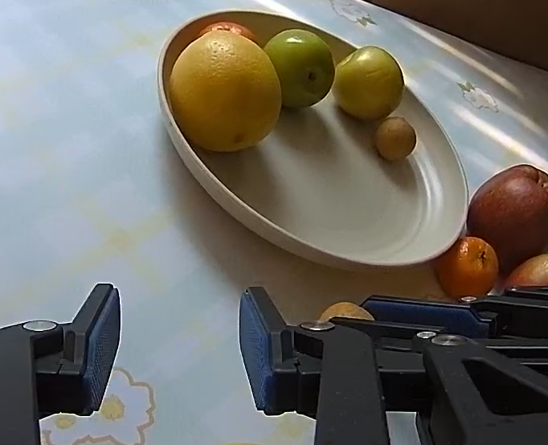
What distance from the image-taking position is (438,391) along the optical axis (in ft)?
0.299

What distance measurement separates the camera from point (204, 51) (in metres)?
0.281

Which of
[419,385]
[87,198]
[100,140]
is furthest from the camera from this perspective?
[100,140]

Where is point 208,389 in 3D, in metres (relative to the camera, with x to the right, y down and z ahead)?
(-0.025, 0.067, 0.234)

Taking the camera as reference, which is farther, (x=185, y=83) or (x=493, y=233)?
(x=493, y=233)

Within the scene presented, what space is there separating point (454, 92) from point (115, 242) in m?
0.354

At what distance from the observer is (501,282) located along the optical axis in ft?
1.149

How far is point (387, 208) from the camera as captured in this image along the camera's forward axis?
0.349m

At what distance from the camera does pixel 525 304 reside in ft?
0.782

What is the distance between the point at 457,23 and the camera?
629 mm

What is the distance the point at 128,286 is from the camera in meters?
0.246

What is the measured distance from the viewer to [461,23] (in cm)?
63.0

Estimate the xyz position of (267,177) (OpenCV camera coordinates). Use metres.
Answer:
(-0.004, -0.023, 0.318)

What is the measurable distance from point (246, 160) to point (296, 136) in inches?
1.79

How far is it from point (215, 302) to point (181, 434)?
0.211ft

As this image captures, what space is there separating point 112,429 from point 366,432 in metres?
0.155

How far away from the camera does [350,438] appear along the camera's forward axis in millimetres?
74

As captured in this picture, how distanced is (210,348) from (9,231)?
0.097 metres

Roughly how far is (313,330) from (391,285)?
20.8 centimetres

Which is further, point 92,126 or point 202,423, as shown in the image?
point 92,126

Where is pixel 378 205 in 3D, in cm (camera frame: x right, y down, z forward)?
(6.1, -0.9, 34.7)

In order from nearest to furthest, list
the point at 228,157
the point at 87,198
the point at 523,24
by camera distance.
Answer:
the point at 87,198 → the point at 228,157 → the point at 523,24

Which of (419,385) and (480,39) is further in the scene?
(480,39)
